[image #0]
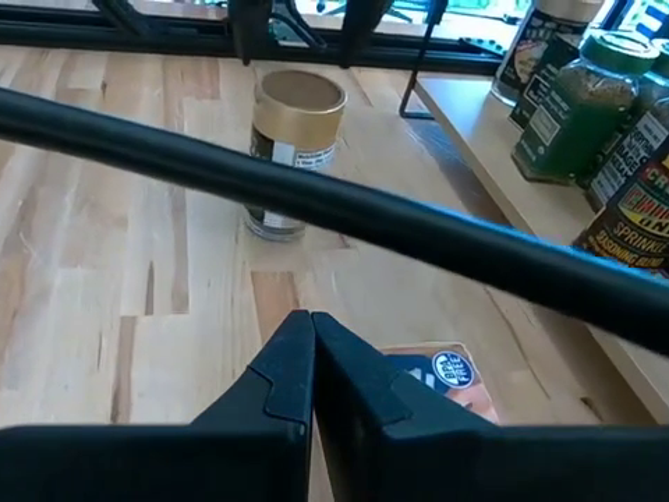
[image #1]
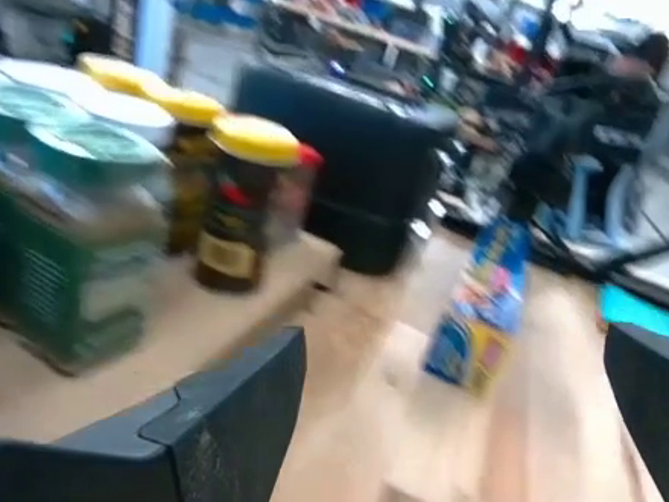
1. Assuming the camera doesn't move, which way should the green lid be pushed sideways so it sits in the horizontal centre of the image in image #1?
right
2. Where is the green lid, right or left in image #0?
right
